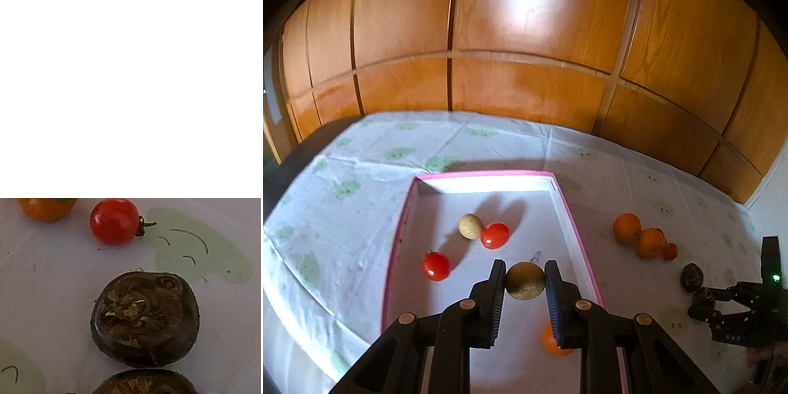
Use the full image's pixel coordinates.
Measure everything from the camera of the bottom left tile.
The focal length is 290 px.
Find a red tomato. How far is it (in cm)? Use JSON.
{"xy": [114, 220], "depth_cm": 13.7}
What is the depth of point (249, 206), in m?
0.166
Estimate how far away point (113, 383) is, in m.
0.107
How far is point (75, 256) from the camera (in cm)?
15.0
